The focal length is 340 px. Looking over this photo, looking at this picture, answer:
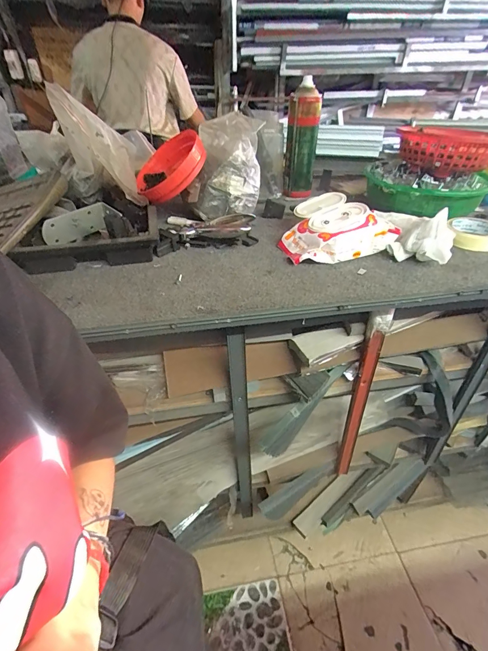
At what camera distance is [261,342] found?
599 millimetres

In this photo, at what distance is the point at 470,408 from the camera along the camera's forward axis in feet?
2.698

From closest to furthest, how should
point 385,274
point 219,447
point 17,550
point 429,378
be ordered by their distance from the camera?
point 17,550, point 385,274, point 429,378, point 219,447

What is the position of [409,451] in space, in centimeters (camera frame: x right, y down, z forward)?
(42.6, 32.4, 88.6)

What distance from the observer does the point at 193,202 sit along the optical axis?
0.607 metres

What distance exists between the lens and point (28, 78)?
1.719m

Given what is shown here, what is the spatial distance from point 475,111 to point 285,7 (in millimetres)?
1495

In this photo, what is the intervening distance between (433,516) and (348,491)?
1.285 ft

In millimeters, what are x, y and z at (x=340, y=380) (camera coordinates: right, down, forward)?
(187, 106, 667)

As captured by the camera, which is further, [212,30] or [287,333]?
[212,30]

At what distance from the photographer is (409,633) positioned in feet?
3.147

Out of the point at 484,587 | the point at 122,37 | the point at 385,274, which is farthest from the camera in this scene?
the point at 122,37

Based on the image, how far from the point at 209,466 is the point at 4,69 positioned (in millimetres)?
2149

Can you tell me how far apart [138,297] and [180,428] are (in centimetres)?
42.3

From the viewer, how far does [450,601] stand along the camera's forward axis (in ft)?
3.285

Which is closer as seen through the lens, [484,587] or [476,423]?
[476,423]

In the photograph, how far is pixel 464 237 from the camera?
0.562 meters

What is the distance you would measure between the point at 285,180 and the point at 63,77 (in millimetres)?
1687

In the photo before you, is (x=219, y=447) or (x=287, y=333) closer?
(x=287, y=333)

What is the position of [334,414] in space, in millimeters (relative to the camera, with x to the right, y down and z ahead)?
(208, 204, 789)

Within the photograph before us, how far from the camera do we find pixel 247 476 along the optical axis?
0.795 meters

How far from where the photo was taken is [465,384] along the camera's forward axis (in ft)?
2.372

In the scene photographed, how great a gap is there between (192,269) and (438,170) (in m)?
0.462
